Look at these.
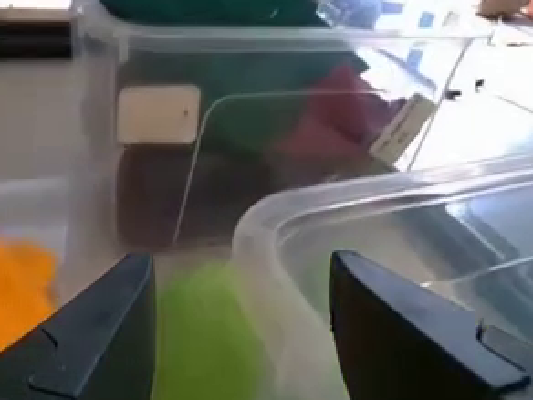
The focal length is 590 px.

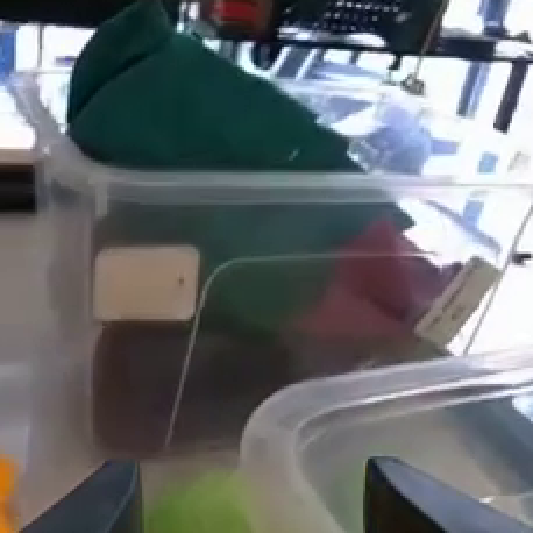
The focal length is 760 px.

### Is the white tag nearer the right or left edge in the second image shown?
Left.

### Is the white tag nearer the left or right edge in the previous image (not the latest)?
Left.

